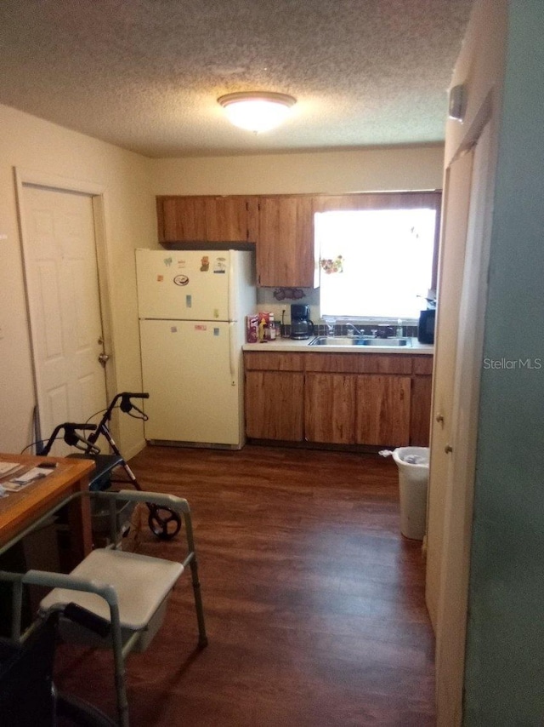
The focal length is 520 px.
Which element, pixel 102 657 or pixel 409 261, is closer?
pixel 102 657

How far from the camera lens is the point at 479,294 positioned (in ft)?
3.88

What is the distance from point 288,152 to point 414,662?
3706mm

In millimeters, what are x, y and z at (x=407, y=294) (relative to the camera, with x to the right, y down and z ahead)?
(1172, -592, 4488)

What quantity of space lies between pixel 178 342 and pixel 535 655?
11.5 ft

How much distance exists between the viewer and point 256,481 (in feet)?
12.4

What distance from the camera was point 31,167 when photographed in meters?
3.01

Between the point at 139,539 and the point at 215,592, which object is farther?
the point at 139,539

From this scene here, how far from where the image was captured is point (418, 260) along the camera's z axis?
4.40 meters

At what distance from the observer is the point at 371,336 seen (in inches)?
180

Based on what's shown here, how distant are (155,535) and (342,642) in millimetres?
1306

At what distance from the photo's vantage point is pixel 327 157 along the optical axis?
429 centimetres

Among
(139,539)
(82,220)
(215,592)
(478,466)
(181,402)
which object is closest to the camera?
(478,466)

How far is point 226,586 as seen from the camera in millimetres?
2584

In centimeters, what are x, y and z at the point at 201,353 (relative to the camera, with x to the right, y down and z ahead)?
(-58, -8, 425)

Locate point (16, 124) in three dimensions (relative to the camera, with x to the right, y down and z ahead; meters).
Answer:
(-1.42, -1.33, 2.89)

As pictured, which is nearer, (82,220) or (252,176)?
(82,220)

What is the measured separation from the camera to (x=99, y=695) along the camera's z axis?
1.94 meters

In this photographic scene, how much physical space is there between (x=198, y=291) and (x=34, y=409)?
1590 mm

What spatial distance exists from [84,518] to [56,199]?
2163 millimetres

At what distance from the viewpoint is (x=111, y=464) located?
258cm

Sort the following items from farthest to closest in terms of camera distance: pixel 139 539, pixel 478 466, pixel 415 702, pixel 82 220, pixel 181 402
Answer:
pixel 181 402 → pixel 82 220 → pixel 139 539 → pixel 415 702 → pixel 478 466

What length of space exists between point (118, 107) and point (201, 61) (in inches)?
34.6
